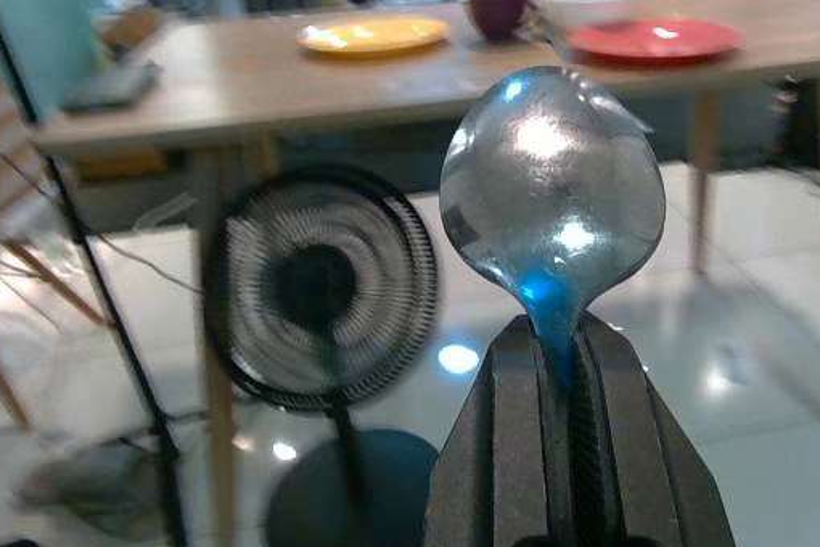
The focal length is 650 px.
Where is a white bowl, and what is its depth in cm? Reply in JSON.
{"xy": [574, 4], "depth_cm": 87.1}
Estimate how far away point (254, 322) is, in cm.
77.4
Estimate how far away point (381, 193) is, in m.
0.824
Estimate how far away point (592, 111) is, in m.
0.133
